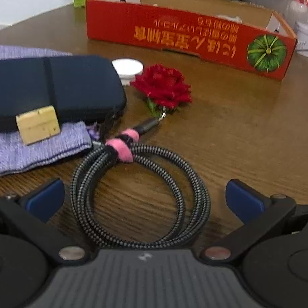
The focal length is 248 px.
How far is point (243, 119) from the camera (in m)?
0.24
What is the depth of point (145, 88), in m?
0.23
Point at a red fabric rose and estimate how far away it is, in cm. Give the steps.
Pixel: (163, 86)
Edge pixels: (146, 67), (179, 106)
Apparent size = sqrt((179 - 146)^2 + (106 - 67)^2) = 51 px
Actual size ≈ 5.2 cm
Distance = focal length * actual size / apparent size = 248 * 5.2 / 51 = 25.3 cm
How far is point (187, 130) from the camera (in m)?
0.22
